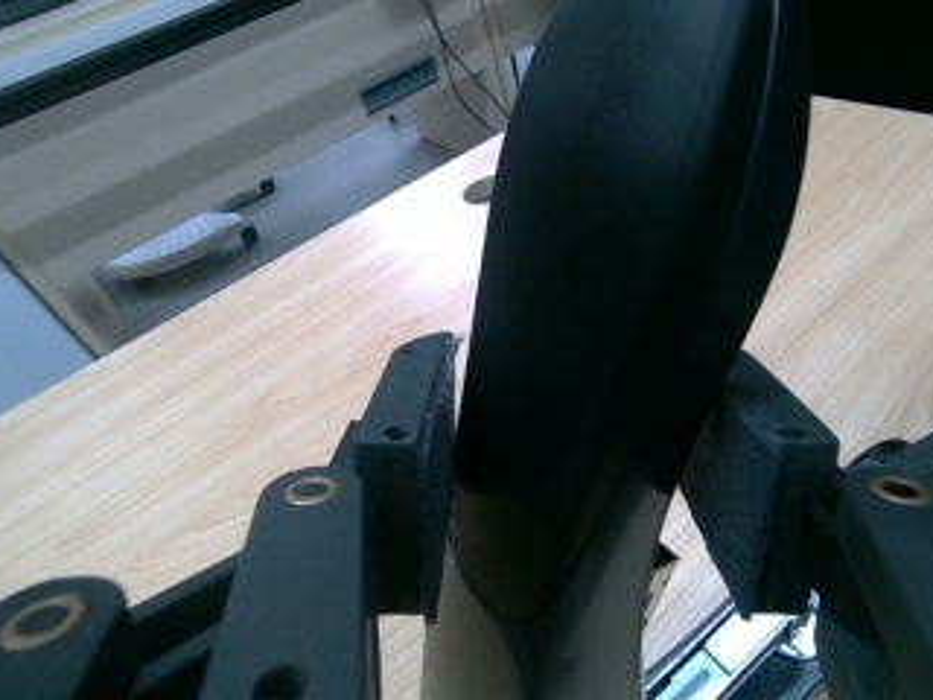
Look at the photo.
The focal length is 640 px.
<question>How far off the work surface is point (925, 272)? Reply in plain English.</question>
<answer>Relative to the work surface, the height of point (925, 272) is 0.0 centimeters.</answer>
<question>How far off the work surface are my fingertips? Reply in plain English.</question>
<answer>The fingertips are 17.4 centimeters off the work surface.</answer>
